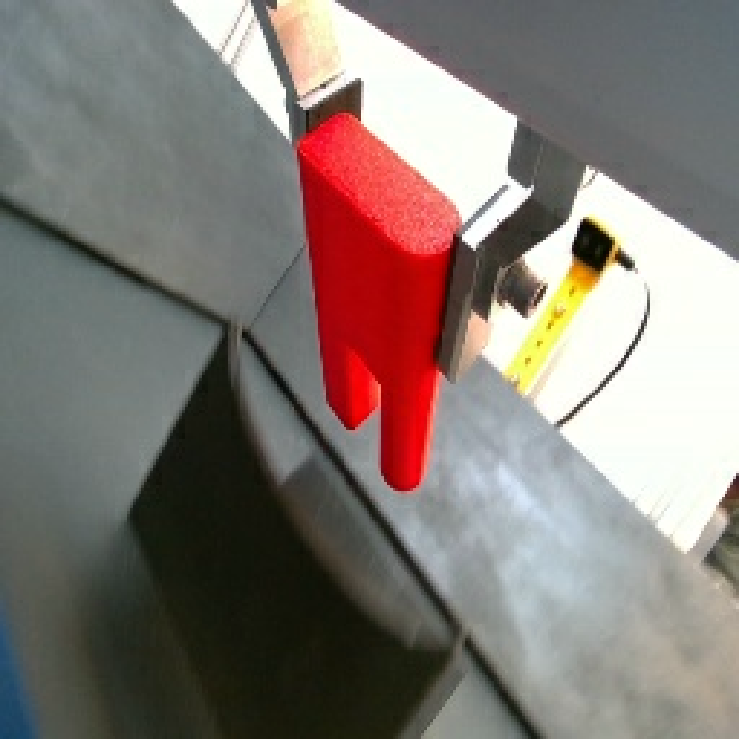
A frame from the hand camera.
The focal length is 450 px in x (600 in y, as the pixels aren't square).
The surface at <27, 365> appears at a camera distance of 8.0 in.
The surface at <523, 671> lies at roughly 12.5 in from the camera.
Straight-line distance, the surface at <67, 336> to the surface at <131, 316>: 3.1 in.
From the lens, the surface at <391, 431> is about 6.2 in away.
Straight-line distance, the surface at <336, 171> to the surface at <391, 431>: 2.7 in.
